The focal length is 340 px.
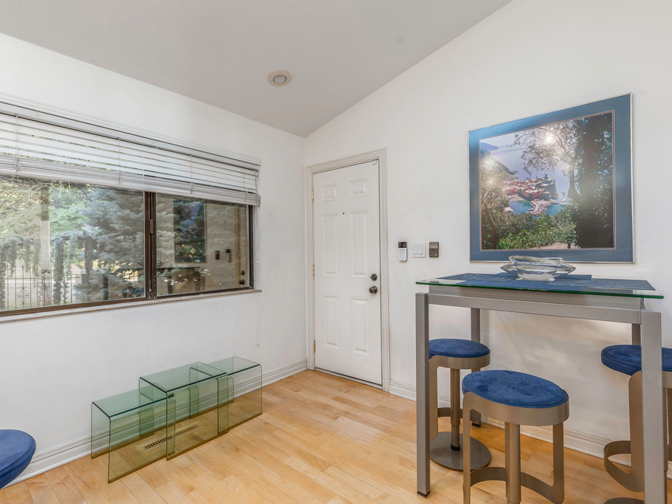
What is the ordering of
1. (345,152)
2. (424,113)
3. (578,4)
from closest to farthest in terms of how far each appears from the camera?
(578,4) < (424,113) < (345,152)

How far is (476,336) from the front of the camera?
2440 millimetres

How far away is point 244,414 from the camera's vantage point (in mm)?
2611

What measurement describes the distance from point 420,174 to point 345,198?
81 centimetres

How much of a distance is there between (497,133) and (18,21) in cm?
296

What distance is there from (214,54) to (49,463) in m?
2.78

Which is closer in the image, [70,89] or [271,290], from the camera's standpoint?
[70,89]

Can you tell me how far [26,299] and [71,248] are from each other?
0.37 m

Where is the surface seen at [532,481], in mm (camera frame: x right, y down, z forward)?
(928, 1084, 1583)

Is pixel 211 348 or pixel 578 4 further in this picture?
pixel 211 348

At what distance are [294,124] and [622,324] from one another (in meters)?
3.07

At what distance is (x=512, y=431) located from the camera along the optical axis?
4.54 feet

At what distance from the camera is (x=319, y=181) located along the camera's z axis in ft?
11.8

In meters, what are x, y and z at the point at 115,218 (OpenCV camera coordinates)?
(-1.53, -0.23, 2.37)

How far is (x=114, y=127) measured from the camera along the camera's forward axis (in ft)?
7.61

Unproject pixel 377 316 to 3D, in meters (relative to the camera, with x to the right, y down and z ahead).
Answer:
(0.39, 0.60, 3.13)

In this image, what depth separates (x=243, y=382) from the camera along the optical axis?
8.57 feet

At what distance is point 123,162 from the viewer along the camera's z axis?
7.77 ft

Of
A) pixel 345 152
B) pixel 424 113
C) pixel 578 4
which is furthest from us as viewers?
pixel 345 152

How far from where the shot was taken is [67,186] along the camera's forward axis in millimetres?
2166

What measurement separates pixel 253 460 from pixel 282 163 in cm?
260

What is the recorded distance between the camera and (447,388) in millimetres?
2684

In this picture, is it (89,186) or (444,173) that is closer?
(89,186)
